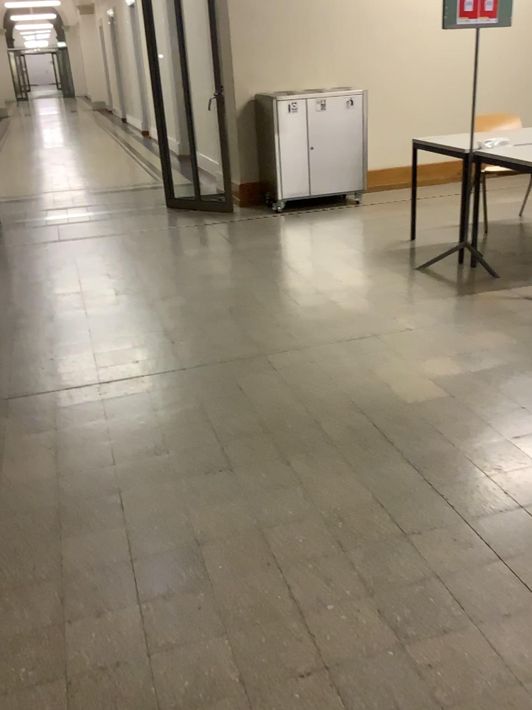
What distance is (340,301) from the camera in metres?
4.29

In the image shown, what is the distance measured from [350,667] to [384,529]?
562 mm

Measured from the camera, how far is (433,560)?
6.79 ft

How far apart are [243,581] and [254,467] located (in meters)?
0.63

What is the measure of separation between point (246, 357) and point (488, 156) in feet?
6.25

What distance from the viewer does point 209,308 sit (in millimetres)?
4339

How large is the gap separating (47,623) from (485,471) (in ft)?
4.82

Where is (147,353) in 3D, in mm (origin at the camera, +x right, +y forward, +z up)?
(-604, 3760, 6)

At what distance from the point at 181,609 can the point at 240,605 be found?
0.16 metres

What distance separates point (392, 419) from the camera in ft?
9.45

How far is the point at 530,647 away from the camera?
5.71 feet

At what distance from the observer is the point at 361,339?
12.1 feet

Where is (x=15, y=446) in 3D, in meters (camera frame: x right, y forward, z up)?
(-0.98, 2.91, -0.36)

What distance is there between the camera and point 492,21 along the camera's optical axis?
4290 millimetres

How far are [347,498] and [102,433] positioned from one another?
3.61 ft

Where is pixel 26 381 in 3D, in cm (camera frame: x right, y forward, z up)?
(-114, 355, -13)

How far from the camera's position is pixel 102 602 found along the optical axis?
6.64 feet

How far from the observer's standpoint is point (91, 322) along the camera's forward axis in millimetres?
4281
